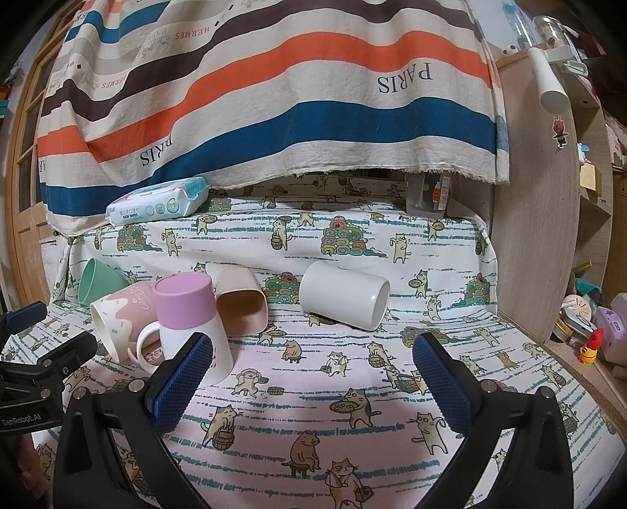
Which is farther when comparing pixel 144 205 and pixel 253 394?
pixel 144 205

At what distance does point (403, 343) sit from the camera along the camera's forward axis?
294 millimetres

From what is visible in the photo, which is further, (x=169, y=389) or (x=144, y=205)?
(x=144, y=205)

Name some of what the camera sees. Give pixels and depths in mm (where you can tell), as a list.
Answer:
- white cup [345,295]: 314 mm
- green cup [98,284]
- pink-and-white mug [118,313]: 203 mm
- beige cup [240,301]: 354 mm
- purple-and-white mug [191,325]: 195 mm

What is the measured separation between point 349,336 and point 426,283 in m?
0.19

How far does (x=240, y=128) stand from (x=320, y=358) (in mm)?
384

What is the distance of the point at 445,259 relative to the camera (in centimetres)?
39.7

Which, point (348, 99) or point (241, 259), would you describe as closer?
point (348, 99)

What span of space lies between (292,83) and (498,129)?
14.16 inches

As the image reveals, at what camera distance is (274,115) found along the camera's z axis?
13.44 inches

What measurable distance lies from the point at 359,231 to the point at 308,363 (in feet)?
0.72

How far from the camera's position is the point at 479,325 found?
0.32 meters

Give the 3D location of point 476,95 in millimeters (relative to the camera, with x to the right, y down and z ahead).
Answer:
(275, -286, 259)

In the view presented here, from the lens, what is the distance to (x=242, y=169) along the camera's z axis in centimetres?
39.8

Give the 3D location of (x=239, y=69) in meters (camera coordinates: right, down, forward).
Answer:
(-0.132, -0.346, 0.308)

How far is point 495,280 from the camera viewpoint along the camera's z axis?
1.201 feet

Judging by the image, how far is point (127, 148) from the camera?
35.7cm

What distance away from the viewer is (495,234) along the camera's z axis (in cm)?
37.0
